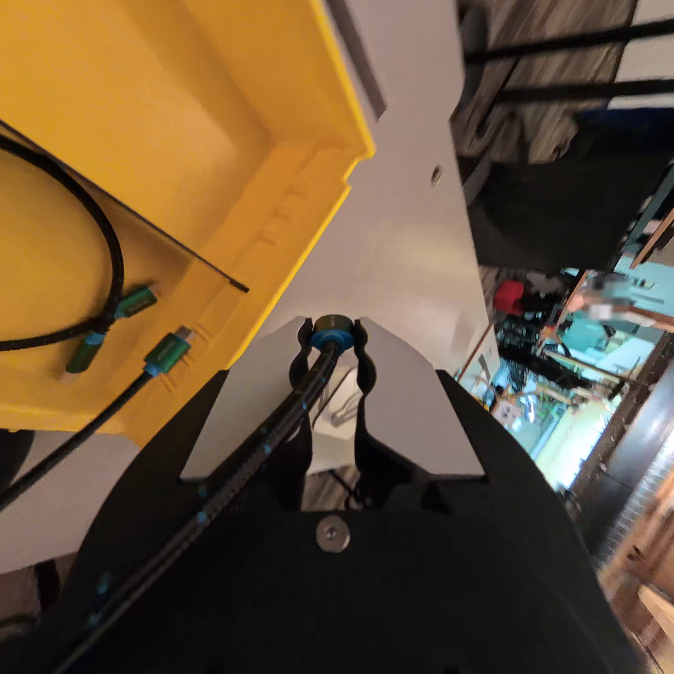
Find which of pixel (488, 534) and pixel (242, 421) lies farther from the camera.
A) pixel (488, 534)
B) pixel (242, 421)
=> B)
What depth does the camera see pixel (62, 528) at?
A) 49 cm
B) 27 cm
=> B)
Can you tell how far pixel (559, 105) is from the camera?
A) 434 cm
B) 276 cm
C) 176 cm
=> B)
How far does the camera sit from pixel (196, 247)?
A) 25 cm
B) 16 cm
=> A)
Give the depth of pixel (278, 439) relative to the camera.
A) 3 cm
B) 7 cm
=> B)
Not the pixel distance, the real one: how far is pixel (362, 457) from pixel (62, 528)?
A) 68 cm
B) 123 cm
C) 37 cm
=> C)
